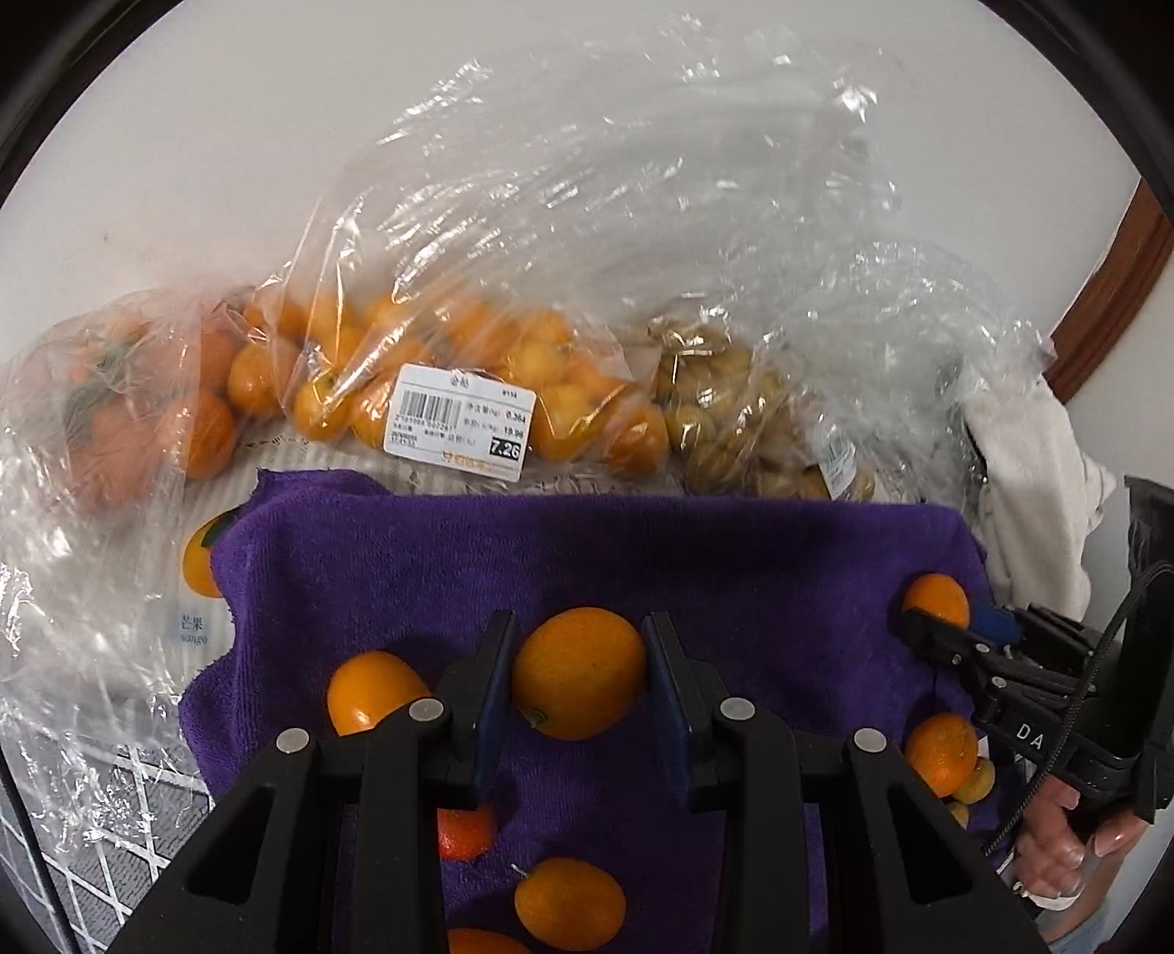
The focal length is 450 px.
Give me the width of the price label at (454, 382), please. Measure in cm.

Probably around 3.8cm.

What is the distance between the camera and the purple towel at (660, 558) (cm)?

Close to 15.5cm.

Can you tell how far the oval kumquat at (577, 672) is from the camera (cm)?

It's roughly 9.9cm from the lens.

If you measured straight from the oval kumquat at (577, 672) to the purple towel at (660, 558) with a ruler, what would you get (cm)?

I'd say 6.6cm.

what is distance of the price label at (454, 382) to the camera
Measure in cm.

I'd say 16.3cm.

